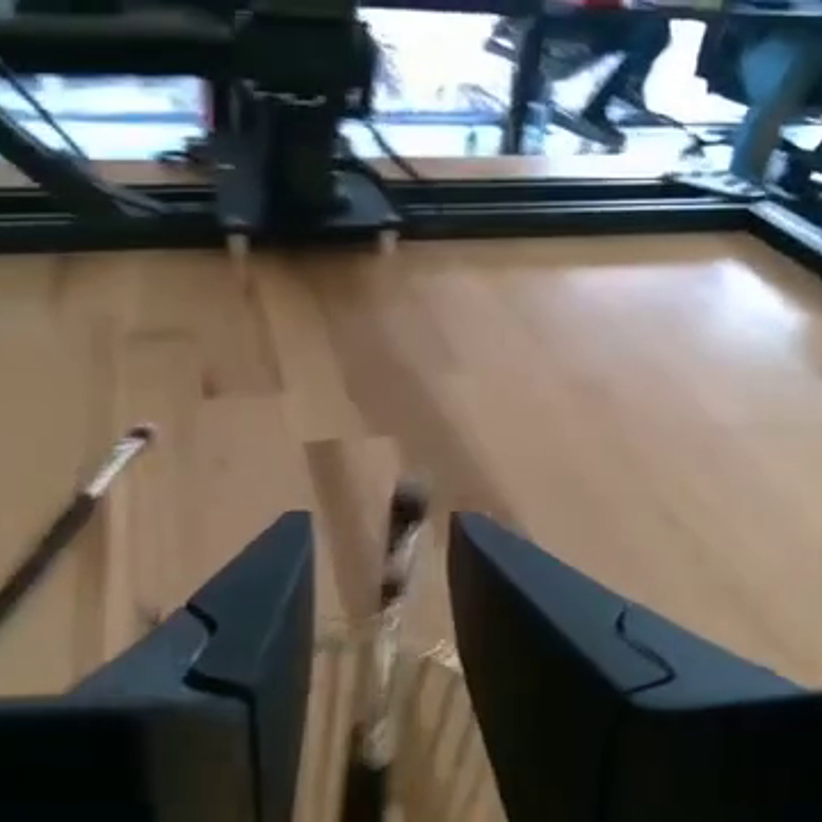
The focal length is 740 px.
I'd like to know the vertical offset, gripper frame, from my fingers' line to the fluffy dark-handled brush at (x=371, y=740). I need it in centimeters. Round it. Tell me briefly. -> Moving 13 cm down aligns it.
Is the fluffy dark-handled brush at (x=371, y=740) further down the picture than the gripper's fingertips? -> Yes.
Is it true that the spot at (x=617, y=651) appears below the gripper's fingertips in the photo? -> Yes.
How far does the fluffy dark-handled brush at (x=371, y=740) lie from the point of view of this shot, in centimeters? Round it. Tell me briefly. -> 24 cm, roughly.
